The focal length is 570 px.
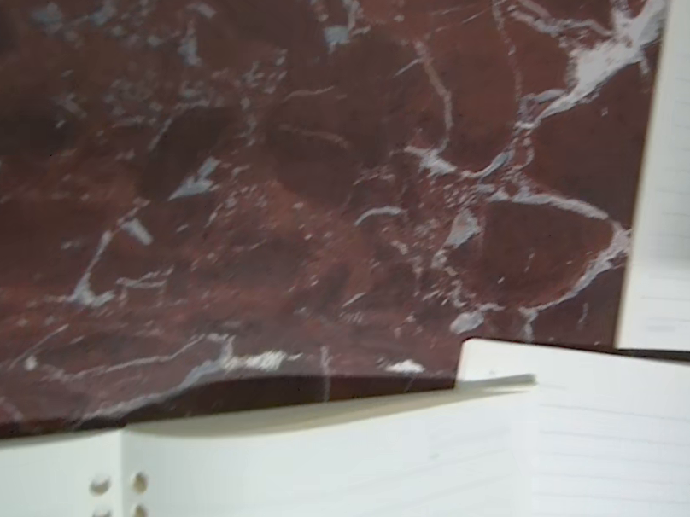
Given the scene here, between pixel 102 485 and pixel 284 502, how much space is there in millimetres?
57

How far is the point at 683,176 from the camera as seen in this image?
23.5 cm

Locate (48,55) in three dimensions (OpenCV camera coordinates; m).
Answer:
(-0.079, -0.051, 0.148)

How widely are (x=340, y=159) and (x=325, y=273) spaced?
3.5cm

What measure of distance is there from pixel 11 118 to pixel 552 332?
0.640 ft

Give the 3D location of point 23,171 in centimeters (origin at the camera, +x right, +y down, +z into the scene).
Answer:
(-8.7, -2.2, 15.0)

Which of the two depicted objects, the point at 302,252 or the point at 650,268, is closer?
the point at 302,252

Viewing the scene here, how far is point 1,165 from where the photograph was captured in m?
0.15

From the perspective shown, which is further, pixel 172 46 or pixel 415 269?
pixel 415 269

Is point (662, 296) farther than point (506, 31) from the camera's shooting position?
Yes

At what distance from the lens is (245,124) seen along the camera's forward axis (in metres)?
0.17

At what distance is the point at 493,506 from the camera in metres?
0.23

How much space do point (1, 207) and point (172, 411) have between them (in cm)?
7.4

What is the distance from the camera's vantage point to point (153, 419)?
0.17m

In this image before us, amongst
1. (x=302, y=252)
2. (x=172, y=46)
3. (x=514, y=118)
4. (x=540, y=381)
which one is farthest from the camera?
(x=540, y=381)

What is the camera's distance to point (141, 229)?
16.4 centimetres

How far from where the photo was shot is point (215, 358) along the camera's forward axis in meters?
0.18

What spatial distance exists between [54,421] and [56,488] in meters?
0.02

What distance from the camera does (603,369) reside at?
0.23 m

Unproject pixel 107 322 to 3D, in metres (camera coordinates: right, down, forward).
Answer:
(-0.070, 0.017, 0.164)

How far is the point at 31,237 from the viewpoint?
0.503ft

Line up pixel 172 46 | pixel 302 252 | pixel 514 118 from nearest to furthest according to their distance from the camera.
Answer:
pixel 172 46
pixel 302 252
pixel 514 118

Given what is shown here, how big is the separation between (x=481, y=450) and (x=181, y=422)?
0.11m
